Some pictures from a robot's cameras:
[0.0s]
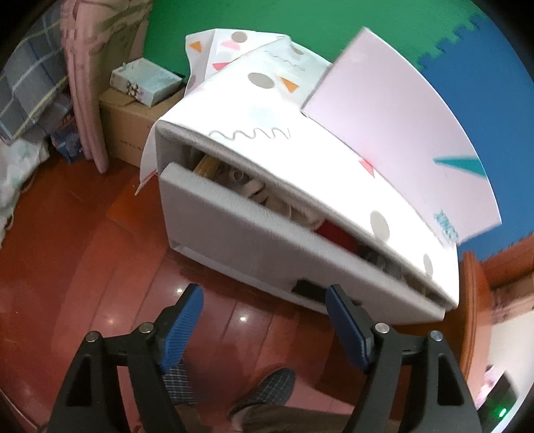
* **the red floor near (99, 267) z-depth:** 42 centimeters
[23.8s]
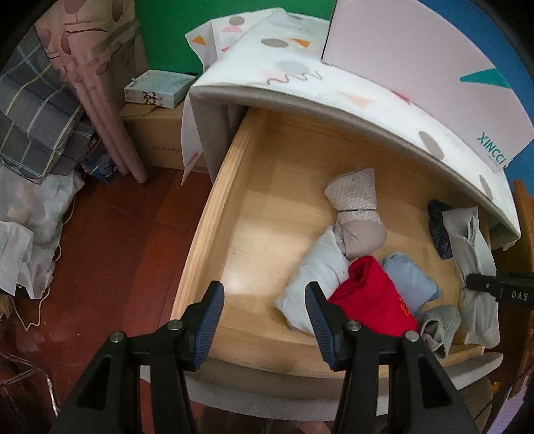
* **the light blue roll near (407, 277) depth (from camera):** 18 centimeters
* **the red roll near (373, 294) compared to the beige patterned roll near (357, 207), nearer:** the red roll
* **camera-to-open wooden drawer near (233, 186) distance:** 18 centimeters
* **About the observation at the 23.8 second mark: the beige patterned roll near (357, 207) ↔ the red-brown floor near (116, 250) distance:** 64 centimeters
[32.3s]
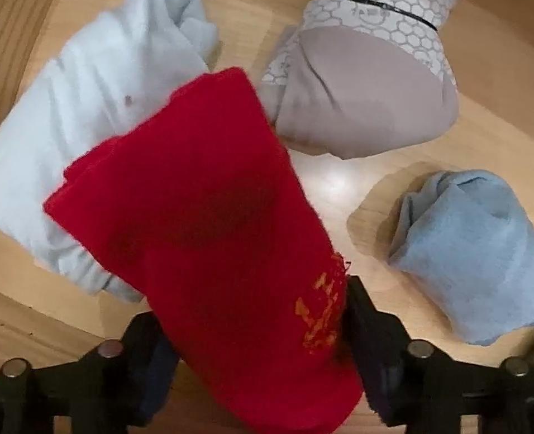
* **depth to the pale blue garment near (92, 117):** 8 centimeters
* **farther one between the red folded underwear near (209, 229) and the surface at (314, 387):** the surface at (314, 387)
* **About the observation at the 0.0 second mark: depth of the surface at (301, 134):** 17 centimeters
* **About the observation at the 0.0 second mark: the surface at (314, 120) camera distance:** 19 centimeters
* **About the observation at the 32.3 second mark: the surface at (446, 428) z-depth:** 5 centimeters
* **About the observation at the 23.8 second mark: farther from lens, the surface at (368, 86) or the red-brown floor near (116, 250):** the red-brown floor near (116, 250)
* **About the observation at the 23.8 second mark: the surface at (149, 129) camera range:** 43 centimeters
